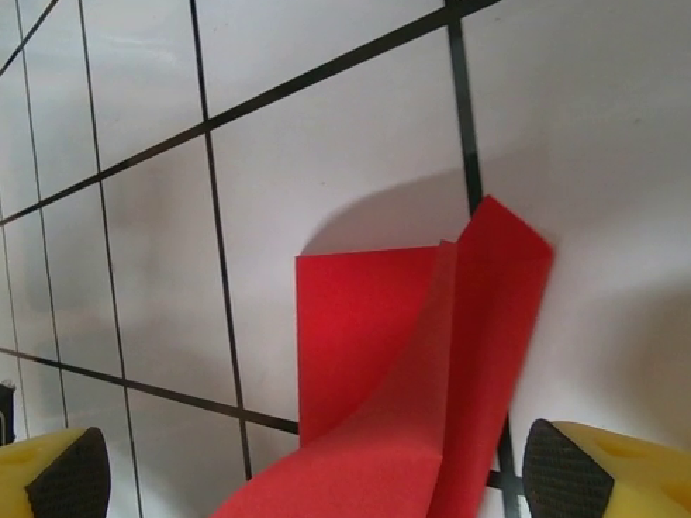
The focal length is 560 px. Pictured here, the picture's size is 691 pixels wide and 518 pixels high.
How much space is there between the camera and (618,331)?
10.2 cm

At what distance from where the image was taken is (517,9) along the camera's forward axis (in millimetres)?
108

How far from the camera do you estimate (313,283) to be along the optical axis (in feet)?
0.511

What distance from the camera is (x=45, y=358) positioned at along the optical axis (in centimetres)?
35.1

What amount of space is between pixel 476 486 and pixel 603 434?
0.044 meters

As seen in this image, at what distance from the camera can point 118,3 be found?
0.226 m

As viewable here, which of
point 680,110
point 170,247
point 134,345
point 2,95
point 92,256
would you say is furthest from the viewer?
point 2,95

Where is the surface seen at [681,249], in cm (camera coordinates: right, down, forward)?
(5.4, -0.2, 9.4)

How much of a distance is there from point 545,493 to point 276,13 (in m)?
0.136

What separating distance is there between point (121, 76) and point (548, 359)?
8.10 inches

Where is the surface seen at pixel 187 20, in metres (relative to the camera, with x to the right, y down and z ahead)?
(-0.055, -0.084, 0.190)

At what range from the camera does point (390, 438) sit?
121 millimetres

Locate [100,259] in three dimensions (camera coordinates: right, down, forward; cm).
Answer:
(-12.2, 0.0, 26.8)

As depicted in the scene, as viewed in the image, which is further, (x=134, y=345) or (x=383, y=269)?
(x=134, y=345)

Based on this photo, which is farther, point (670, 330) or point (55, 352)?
point (55, 352)

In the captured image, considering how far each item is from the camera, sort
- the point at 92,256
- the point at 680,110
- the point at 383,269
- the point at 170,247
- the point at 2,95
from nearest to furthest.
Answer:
the point at 680,110
the point at 383,269
the point at 170,247
the point at 92,256
the point at 2,95

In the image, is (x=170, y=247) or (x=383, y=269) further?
(x=170, y=247)

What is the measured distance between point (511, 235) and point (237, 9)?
0.114 meters

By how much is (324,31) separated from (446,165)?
0.172 feet

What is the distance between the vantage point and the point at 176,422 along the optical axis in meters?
0.226

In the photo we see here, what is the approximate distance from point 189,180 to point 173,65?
4.3 centimetres

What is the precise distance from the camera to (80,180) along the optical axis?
10.87 inches

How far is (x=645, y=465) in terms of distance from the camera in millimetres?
77
